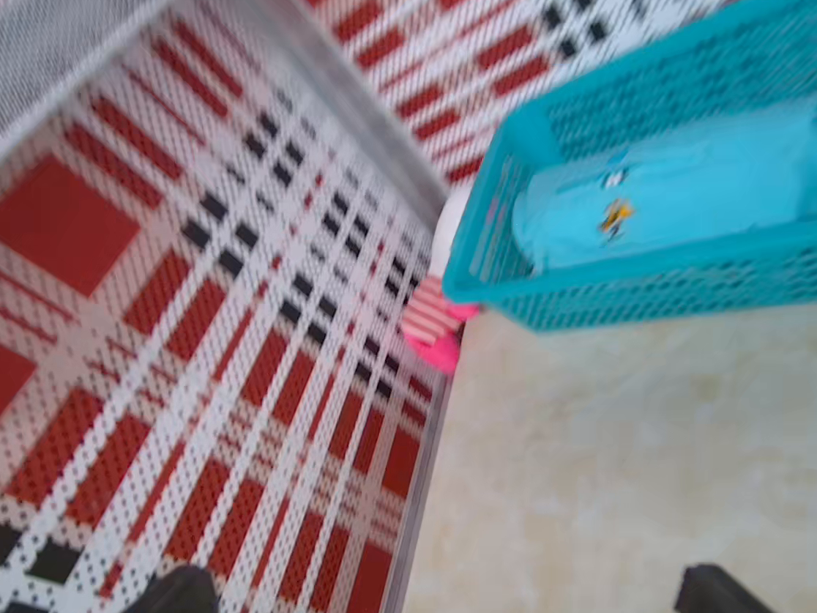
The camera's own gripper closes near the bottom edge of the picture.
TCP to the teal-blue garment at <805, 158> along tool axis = 26.5 centimeters
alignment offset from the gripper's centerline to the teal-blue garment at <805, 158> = right 23.7 centimeters, then up 3.0 centimeters
